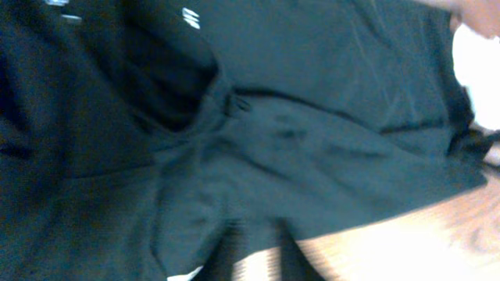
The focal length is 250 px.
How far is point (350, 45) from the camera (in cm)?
29.4
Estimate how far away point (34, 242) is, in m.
0.156
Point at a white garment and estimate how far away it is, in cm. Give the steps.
Location: (476, 50)
Endpoints: (476, 33), (476, 122)
Span in the image = 122 − 33 = 89 px
True span ≈ 15.0 cm
Distance from the camera = focal length × true span / span in the image = 250 × 15.0 / 89 = 42.1 cm
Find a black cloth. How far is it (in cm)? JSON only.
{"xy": [283, 113], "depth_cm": 24.7}
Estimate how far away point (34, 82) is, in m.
0.158
